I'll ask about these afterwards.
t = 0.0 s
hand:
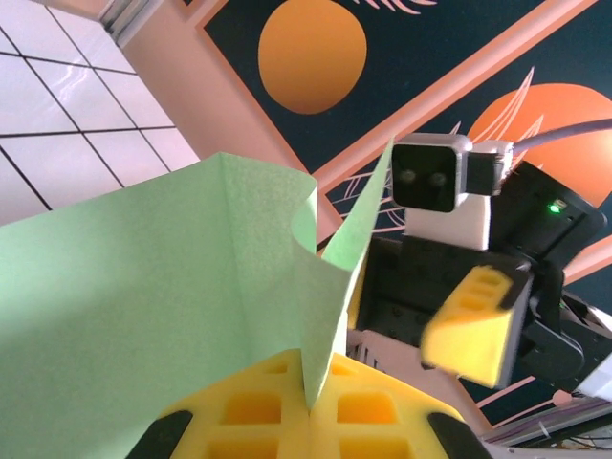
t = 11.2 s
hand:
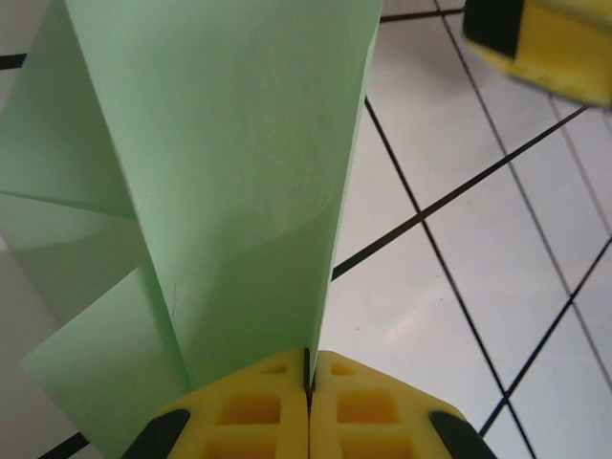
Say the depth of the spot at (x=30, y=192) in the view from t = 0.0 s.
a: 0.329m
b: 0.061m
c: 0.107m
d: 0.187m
a
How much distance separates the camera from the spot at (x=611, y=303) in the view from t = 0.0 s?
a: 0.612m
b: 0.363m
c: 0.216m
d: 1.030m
a
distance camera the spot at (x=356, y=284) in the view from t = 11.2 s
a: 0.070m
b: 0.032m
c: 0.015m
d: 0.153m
d
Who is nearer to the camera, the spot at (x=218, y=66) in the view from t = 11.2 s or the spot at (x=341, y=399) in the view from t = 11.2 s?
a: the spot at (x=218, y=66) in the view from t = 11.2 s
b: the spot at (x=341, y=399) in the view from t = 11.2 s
b
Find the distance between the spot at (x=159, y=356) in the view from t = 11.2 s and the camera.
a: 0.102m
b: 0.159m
a
